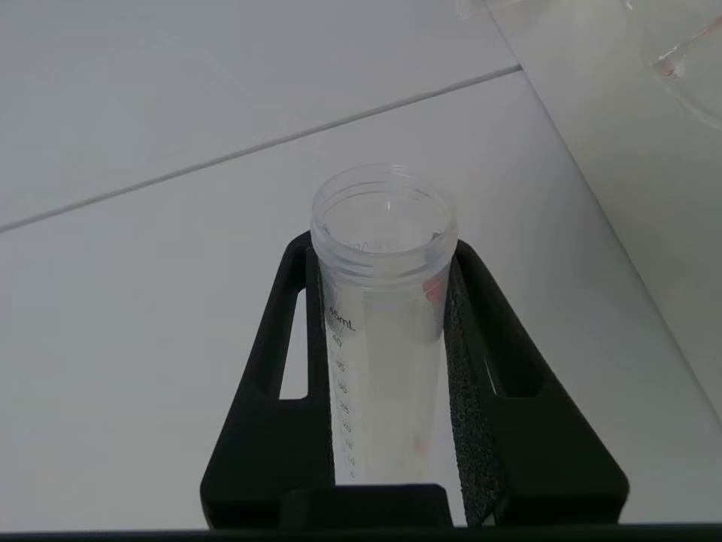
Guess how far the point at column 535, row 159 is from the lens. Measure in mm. 378 mm
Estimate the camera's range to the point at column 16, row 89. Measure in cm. 44.8 cm
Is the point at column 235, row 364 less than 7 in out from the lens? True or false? false
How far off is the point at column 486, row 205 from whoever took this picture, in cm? 36.6 cm
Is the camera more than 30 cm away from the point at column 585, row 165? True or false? true
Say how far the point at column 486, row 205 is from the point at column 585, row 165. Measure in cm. 7.9 cm
